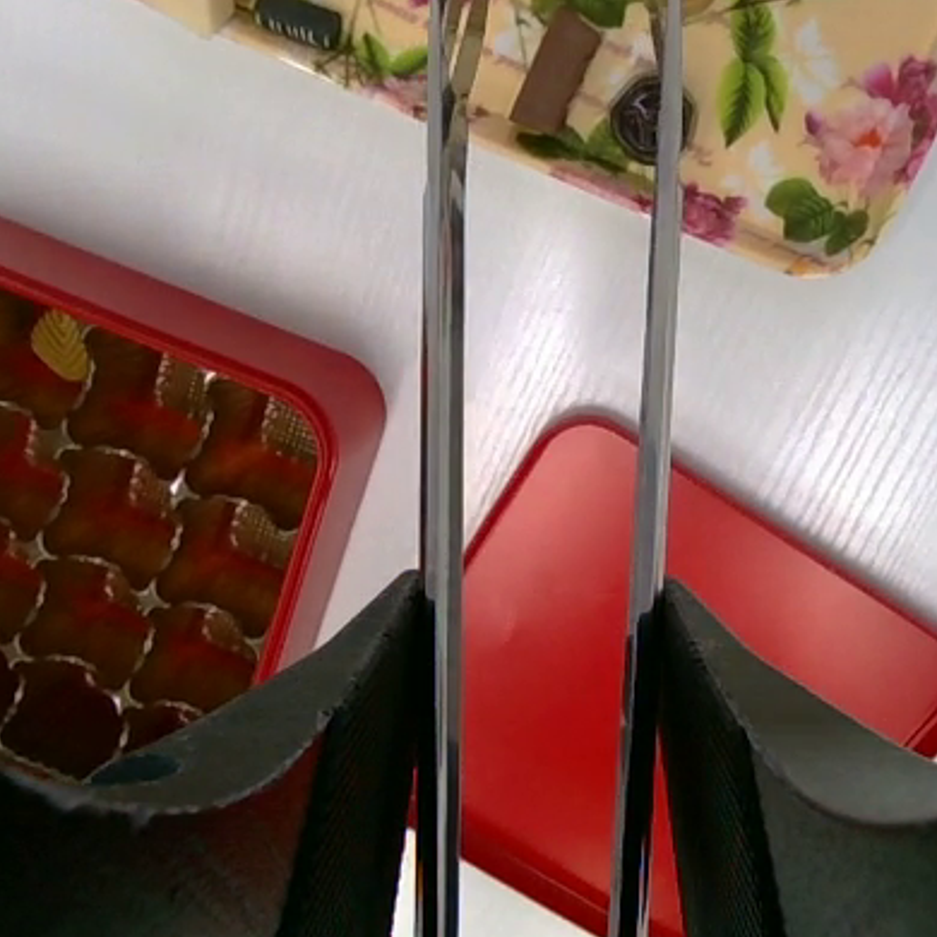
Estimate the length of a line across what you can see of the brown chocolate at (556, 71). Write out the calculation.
Real size ≈ 3.5 cm
Opposite edges: (532, 129), (580, 19)
Size in pixels = √((580 - 532)² + (129 - 19)²) = 120 px
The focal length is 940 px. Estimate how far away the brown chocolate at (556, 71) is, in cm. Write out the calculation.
Depth = focal length × real size / size in pixels = 940 × 3.5 / 120 = 27.4 cm
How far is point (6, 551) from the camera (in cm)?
33.3
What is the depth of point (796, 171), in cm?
29.7
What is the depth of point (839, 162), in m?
0.295
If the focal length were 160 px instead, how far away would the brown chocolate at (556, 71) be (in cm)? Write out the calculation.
Depth = focal length × real size / size in pixels = 160 × 3.5 / 120 = 4.7 cm
